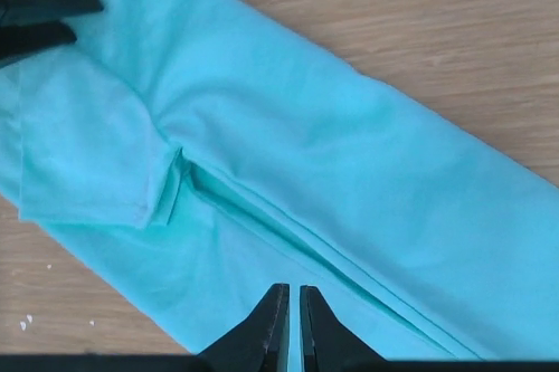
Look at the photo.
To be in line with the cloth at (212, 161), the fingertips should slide 0.054 metres to the left.
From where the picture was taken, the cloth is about 0.283 metres away.
